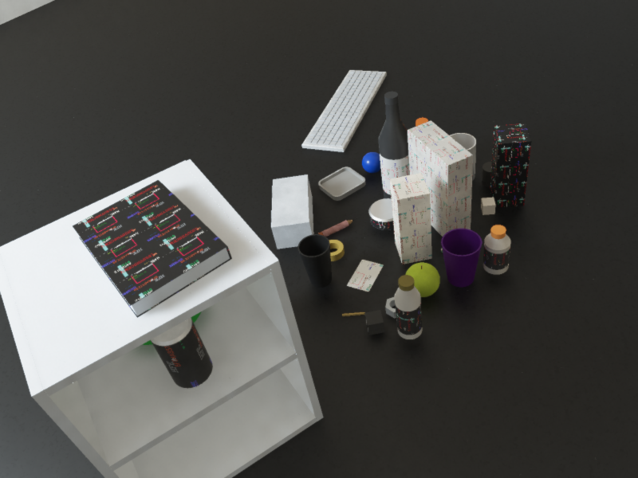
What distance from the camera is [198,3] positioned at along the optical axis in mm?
2690

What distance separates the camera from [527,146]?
1.321 m

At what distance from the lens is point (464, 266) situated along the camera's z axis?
1.232 meters

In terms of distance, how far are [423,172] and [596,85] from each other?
30.15 inches

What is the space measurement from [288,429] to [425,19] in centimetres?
170.1

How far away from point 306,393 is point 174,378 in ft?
0.815

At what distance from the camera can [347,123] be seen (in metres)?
1.785

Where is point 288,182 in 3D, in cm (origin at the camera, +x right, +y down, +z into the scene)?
(-7.9, -14.6, 152.4)

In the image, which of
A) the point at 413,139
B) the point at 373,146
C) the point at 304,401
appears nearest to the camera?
the point at 304,401

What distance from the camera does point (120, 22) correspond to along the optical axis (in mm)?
2668

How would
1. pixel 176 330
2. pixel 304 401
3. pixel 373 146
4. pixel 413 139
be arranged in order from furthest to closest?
pixel 373 146
pixel 413 139
pixel 304 401
pixel 176 330

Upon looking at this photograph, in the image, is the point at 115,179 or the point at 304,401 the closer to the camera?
the point at 304,401

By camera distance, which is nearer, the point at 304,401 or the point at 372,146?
the point at 304,401

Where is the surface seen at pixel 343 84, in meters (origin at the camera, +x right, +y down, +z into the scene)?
(0.080, -0.508, 1.951)

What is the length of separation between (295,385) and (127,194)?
0.467 m

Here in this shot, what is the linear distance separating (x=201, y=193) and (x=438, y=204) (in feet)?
1.991

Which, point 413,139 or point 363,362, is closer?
point 363,362

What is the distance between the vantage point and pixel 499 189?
1409mm

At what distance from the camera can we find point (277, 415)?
3.662ft

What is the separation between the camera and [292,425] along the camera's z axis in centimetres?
109.6

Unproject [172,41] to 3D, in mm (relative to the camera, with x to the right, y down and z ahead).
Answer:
(-599, -811, 2440)

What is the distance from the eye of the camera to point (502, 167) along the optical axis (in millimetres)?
1365

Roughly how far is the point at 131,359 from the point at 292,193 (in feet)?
2.080
